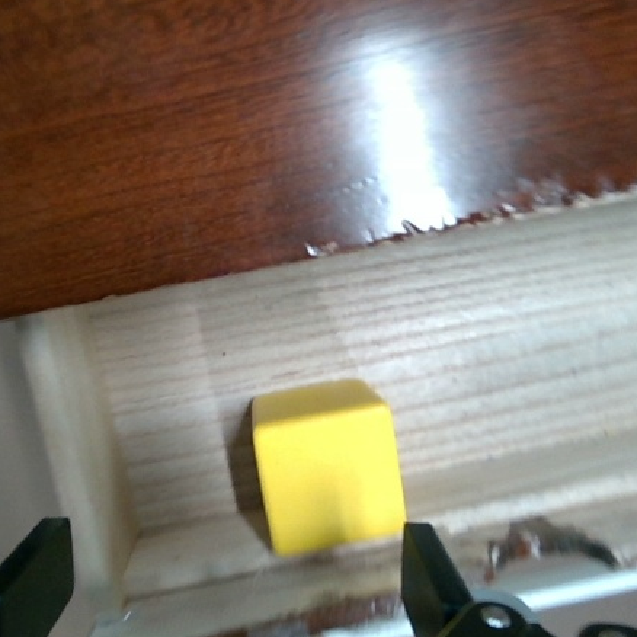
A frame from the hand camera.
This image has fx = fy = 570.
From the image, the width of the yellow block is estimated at 4.9 cm.
